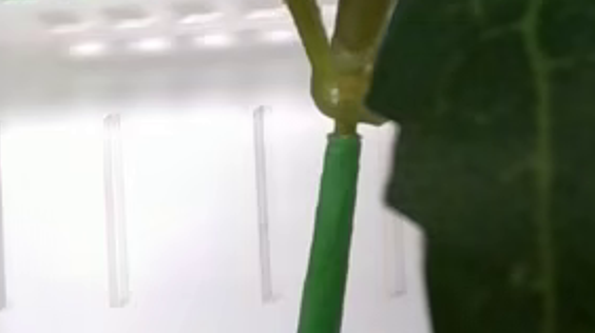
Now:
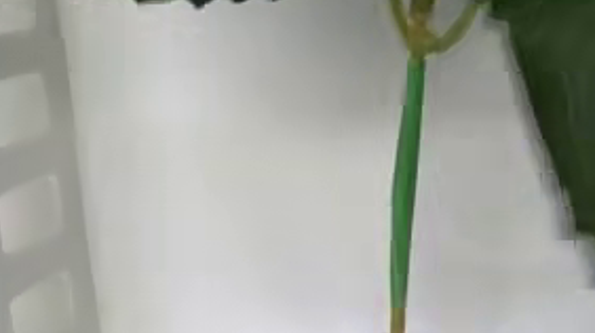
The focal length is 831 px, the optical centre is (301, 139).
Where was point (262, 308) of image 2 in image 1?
out of view
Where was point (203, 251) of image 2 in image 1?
out of view
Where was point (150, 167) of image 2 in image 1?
out of view
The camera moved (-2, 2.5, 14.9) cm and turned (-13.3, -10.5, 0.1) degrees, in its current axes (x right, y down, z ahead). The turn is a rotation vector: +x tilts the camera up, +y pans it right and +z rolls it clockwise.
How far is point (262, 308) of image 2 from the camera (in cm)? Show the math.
In image 1: out of view, so can't triangulate
Estimated depth ~ 21.0 cm
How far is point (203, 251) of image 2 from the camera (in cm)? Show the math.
In image 1: out of view, so can't triangulate
Estimated depth ~ 21.2 cm
